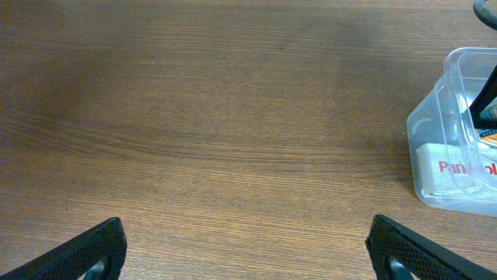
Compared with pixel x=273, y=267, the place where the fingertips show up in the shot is higher.
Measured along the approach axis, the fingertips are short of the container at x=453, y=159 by 0.148 m.
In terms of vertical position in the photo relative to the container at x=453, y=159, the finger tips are further down.
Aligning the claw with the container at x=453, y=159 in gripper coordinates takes 0.207 m right and 0.056 m down.
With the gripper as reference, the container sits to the right.
